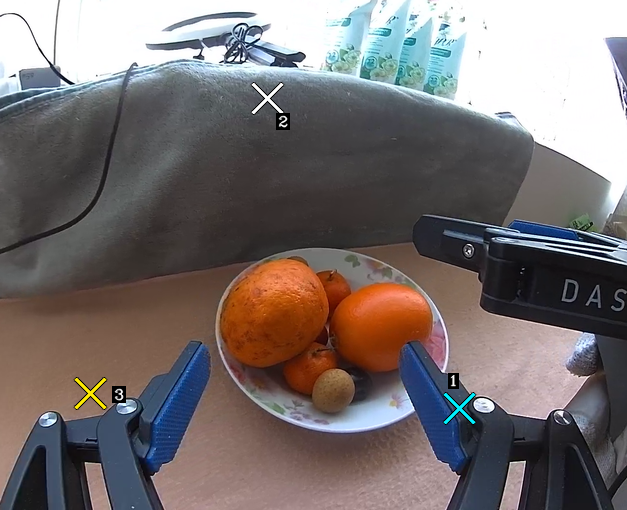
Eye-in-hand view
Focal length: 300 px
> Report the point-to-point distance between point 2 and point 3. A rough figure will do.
That's roughly 258 mm.
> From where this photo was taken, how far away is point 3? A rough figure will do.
Around 158 mm.
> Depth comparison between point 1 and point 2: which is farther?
That's point 2.
